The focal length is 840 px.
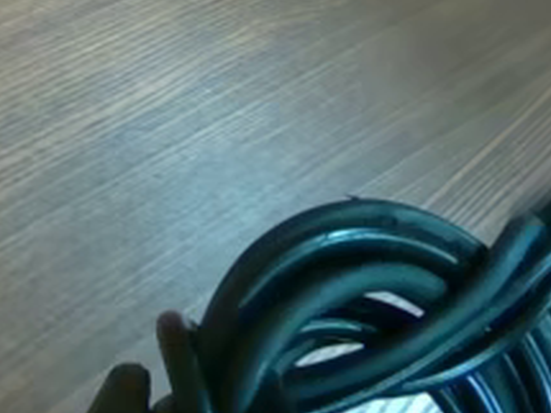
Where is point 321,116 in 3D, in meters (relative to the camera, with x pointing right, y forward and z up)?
(0.023, 0.438, 0.048)

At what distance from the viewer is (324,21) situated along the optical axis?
1.495 feet

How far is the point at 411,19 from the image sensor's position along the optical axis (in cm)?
50.0

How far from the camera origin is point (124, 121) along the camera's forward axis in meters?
0.364

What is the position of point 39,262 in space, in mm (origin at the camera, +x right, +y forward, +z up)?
(-94, 328, -22)

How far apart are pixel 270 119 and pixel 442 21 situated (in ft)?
0.532

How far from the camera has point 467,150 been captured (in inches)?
19.77

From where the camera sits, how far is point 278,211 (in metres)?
0.406

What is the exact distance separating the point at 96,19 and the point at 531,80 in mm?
314

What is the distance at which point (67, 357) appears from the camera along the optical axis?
1.073 ft

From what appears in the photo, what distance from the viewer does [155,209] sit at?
14.38 inches

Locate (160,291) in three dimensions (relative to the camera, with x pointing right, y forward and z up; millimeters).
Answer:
(-50, 357, -35)

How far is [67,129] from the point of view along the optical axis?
0.347 meters

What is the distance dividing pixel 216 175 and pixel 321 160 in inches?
2.63

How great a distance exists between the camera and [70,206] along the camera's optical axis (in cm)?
34.1
